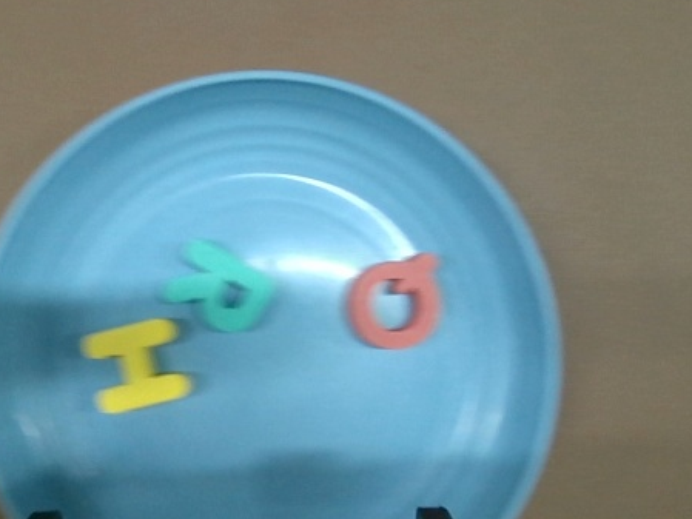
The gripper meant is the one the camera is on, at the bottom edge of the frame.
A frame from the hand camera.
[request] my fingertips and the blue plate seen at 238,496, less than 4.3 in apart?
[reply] yep
